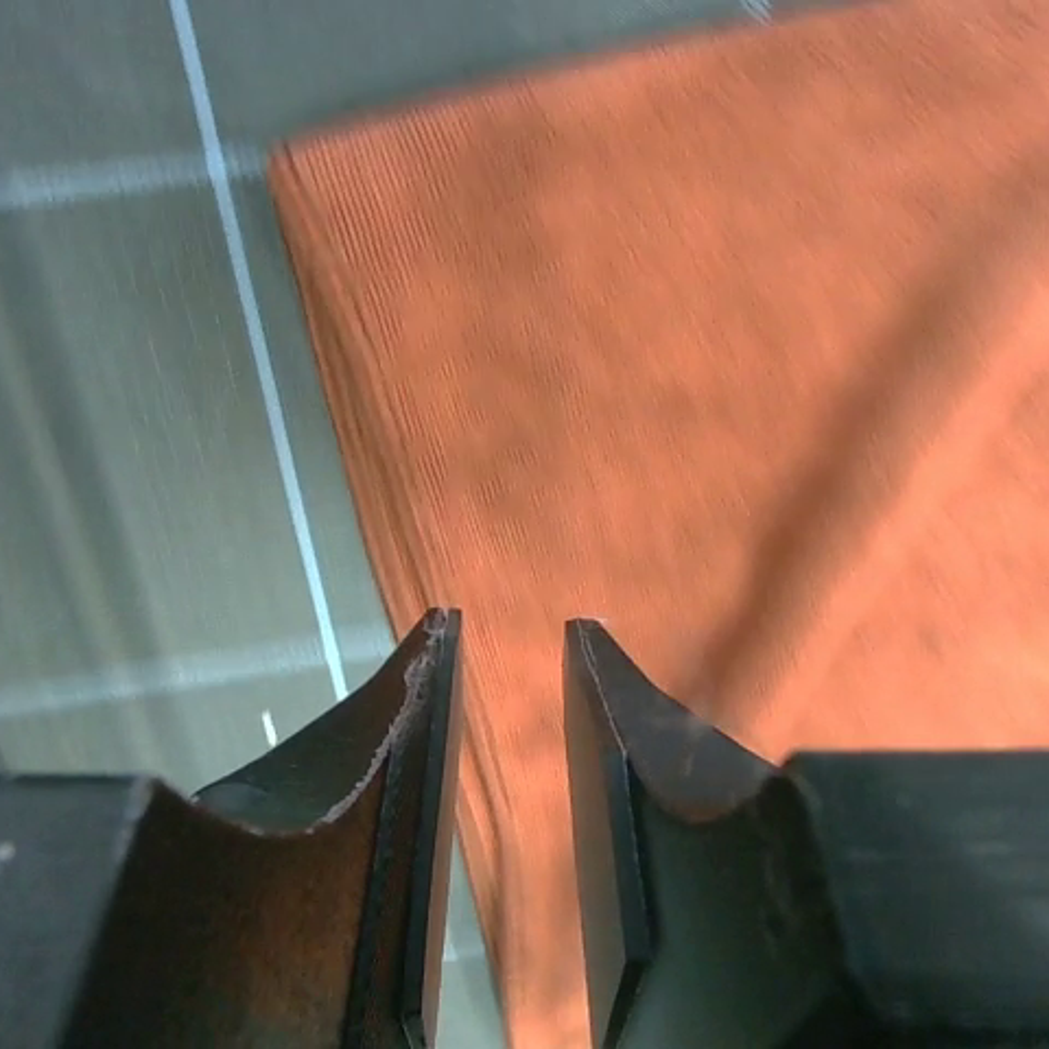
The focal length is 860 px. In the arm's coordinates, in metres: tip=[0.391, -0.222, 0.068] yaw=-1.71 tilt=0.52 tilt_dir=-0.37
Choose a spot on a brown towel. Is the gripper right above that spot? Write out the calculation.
Brown towel: pixel (787, 350)
Going straight down, the gripper lands at: (484, 526)
Gap right in the image ≈ 0.067 m
Gap up in the image ≈ 0.040 m
Image right, in the arm's axes = (cos(yaw), sin(yaw)) = (cos(-1.71), sin(-1.71)) = (-0.139, -0.990)
Image up, in the arm's axes = (-sin(yaw), cos(yaw)) = (0.990, -0.139)
Move = gap right * image right + gap up * image up = 0.067 * (-0.139, -0.990) + 0.040 * (0.990, -0.139) = (0.030, -0.072) m
Goal = tip + move = (0.391, -0.222) + (0.030, -0.072) = (0.421, -0.294) m
Distance to move = sqrt(0.030^2 + (-0.072)^2) = 0.078 m
Lined up (within 0.02 m)? 0.078 >= 0.02, so no
